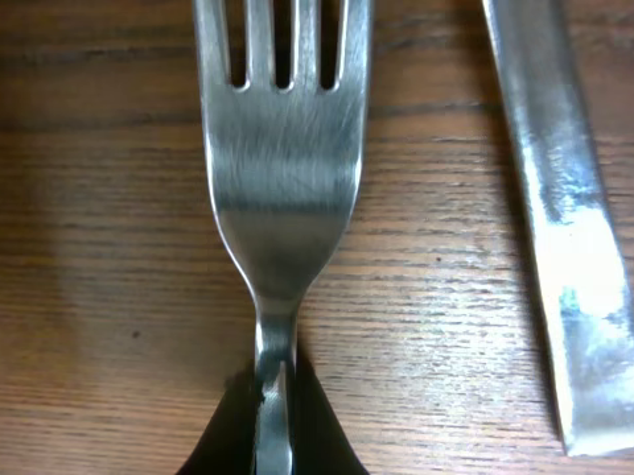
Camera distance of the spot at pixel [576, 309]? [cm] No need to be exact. Roughly 9 centimetres.
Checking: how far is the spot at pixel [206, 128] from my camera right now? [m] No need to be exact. 0.07 metres.
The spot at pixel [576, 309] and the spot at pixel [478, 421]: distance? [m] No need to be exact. approx 0.03 metres
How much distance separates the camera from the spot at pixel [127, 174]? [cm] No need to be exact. About 8 centimetres from the camera.
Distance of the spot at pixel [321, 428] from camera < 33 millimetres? no
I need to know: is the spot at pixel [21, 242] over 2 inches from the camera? yes
